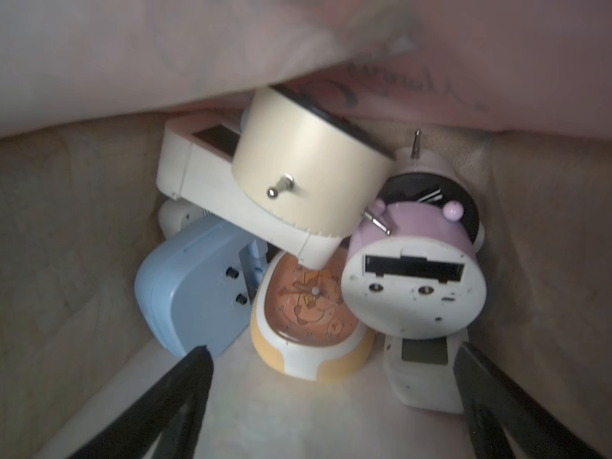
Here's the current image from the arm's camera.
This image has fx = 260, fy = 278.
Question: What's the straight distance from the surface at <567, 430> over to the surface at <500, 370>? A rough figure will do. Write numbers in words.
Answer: Nineteen millimetres

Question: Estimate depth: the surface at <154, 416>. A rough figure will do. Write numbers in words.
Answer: Seventy-two millimetres

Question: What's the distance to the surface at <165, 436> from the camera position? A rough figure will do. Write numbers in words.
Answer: Eighty-seven millimetres

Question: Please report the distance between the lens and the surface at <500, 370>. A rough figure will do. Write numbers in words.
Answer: Seventy-six millimetres

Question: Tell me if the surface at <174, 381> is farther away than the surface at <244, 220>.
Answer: No

